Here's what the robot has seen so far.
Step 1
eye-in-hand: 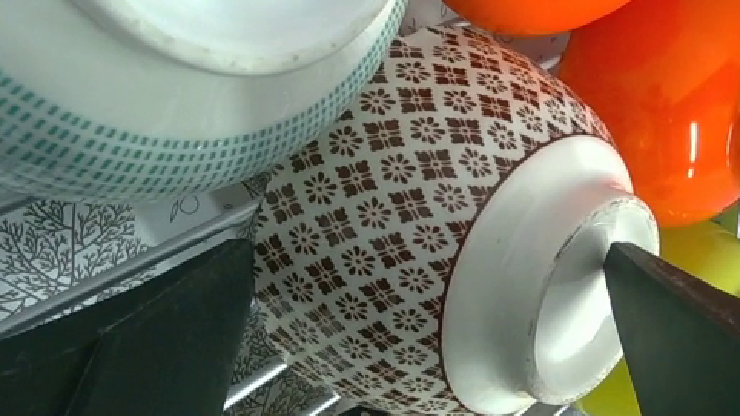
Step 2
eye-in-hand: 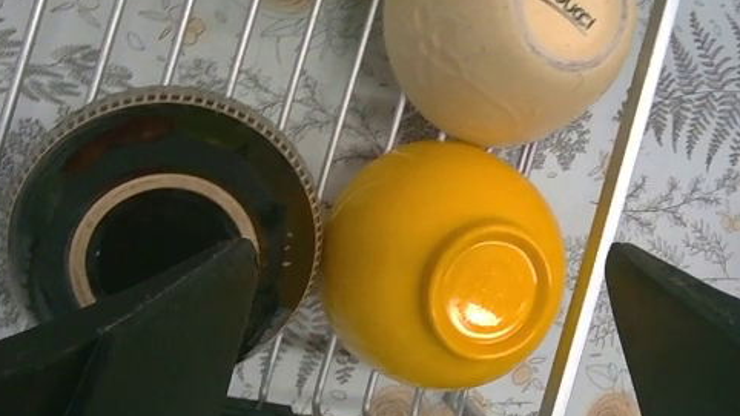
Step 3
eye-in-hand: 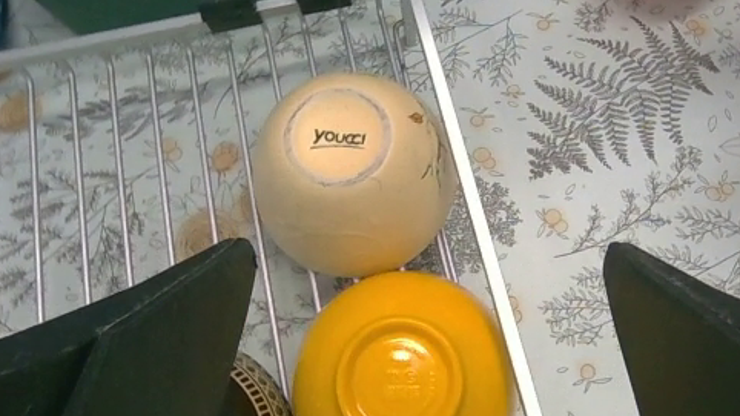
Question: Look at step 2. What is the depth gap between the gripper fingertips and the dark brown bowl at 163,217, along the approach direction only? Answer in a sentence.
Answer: The axial distance from the jaws to the dark brown bowl at 163,217 is 2.4 centimeters.

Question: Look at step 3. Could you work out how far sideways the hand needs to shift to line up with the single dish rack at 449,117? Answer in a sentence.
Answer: To be in line with the single dish rack at 449,117, the fingertips should slide 0.8 centimeters right.

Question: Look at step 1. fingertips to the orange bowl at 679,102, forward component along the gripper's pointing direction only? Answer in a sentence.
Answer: Along the tool axis, the orange bowl at 679,102 sits beyond the tool tip by 5.8 centimeters.

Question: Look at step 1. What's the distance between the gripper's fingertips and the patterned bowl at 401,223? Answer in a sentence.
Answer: The gap between the jaw tips and the patterned bowl at 401,223 is about 2.6 centimeters.

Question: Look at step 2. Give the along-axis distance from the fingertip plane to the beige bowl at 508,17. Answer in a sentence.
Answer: The fingertips would draw even with the beige bowl at 508,17 after a forward move of 9.9 centimeters.

